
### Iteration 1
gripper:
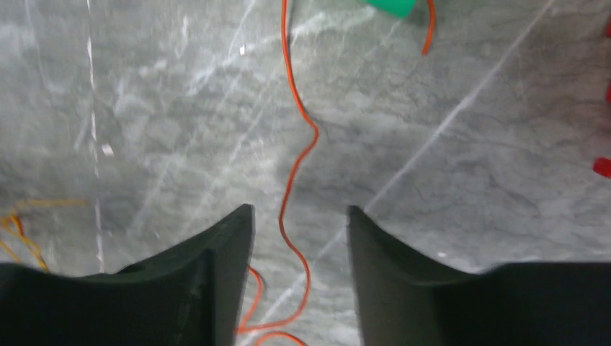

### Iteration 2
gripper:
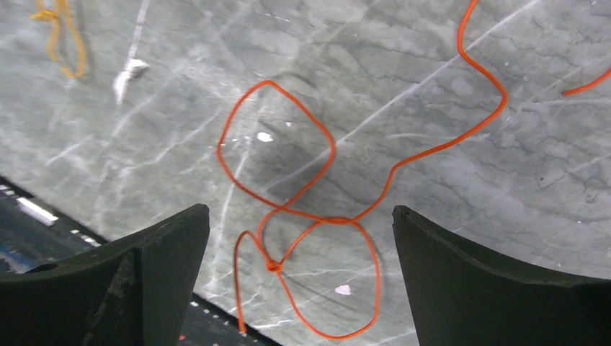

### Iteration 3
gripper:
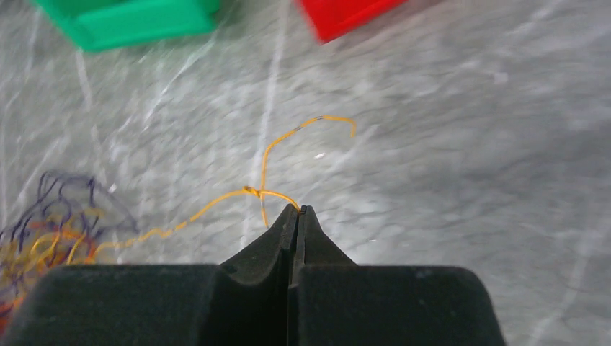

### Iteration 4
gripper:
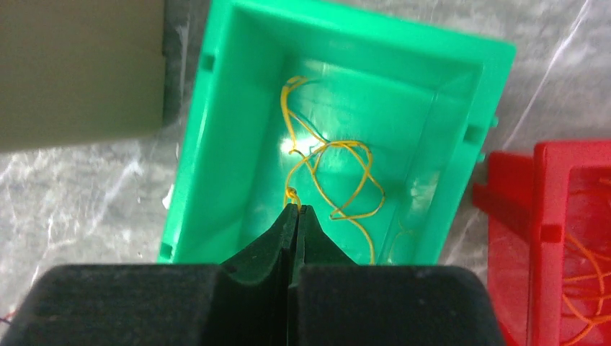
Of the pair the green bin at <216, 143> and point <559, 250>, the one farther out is the green bin at <216, 143>.
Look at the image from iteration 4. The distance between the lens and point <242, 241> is 224 mm.
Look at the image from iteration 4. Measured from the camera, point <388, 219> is 203 mm away.
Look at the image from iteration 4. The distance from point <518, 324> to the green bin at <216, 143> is 172 mm.
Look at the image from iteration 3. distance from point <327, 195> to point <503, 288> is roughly 134 mm
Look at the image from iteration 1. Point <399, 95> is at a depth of 145 mm.
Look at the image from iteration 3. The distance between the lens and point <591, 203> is 191 mm.
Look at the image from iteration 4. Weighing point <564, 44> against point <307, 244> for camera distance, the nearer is point <307, 244>.
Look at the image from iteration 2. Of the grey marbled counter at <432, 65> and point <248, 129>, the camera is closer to the grey marbled counter at <432, 65>.
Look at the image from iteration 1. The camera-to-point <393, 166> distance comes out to 158 mm.
